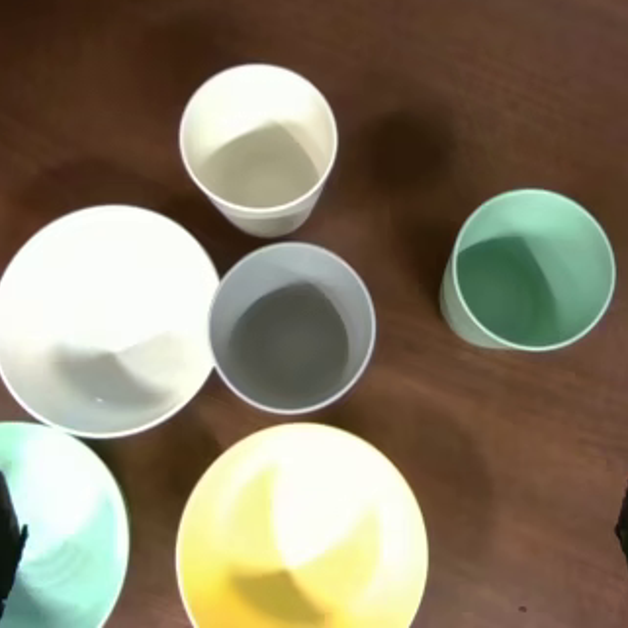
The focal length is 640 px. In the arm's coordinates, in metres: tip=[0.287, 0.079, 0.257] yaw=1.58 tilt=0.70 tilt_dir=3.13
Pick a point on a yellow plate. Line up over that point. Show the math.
Yellow plate: at (300, 533)
Where the gripper would land: (314, 456)
Offset right in the image ≈ -0.006 m
Offset up in the image ≈ -0.041 m
Image right, in the arm's axes = (cos(yaw), sin(yaw)) = (cos(1.58), sin(1.58)) = (-0.009, 1.000)
Image up, in the arm's axes = (-sin(yaw), cos(yaw)) = (-1.000, -0.009)
Move = offset right × image right + offset up × image up = -0.006 × (-0.009, 1.000) + (-0.041) × (-1.000, -0.009) = (0.041, -0.006) m
New position = tip + move = (0.287, 0.079) + (0.041, -0.006) = (0.328, 0.073) m
Length of the move = √(0.041² + (-0.006)²) = 0.041 m
Lined up before the move (within 0.02 m)? 0.041 ≥ 0.02, so no
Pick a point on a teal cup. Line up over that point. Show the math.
Teal cup: at (531, 269)
Where the gripper would land: (314, 456)
Offset right in the image ≈ 0.126 m
Offset up in the image ≈ 0.107 m
Image right, in the arm's axes = (cos(yaw), sin(yaw)) = (cos(1.58), sin(1.58)) = (-0.009, 1.000)
Image up, in the arm's axes = (-sin(yaw), cos(yaw)) = (-1.000, -0.009)
Move = offset right × image right + offset up × image up = 0.126 × (-0.009, 1.000) + 0.107 × (-1.000, -0.009) = (-0.108, 0.125) m
New position = tip + move = (0.287, 0.079) + (-0.108, 0.125) = (0.179, 0.204) m
Length of the move = √((-0.108)² + 0.125²) = 0.165 m
Lined up before the move (within 0.02 m)? 0.165 ≥ 0.02, so no
